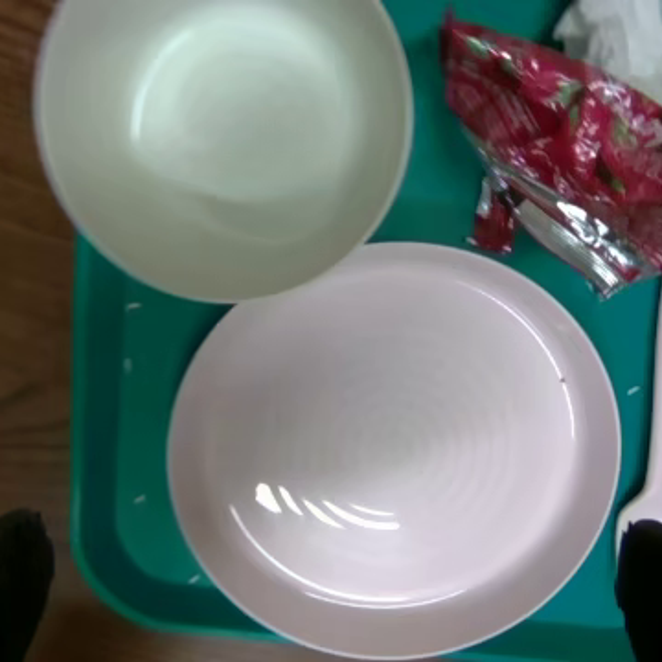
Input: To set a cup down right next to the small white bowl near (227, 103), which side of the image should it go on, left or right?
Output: Left
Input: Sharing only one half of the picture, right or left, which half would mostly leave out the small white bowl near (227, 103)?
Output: Right
